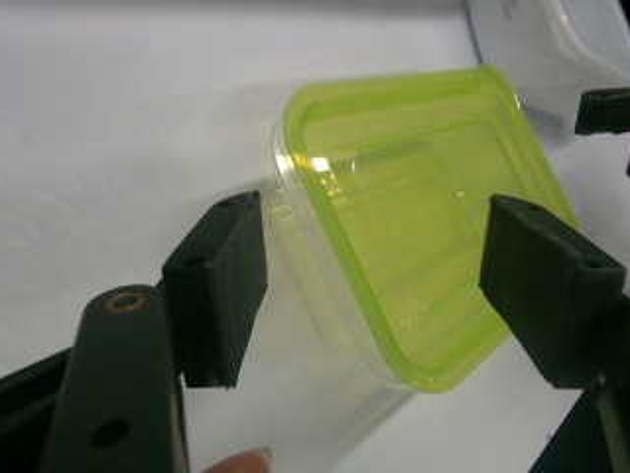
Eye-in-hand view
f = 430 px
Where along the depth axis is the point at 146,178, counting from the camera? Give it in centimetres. It's about 15.8 centimeters away.
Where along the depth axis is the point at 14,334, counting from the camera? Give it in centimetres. It's about 12.4 centimeters away.
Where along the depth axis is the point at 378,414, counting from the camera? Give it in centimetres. It's about 17.5 centimeters away.
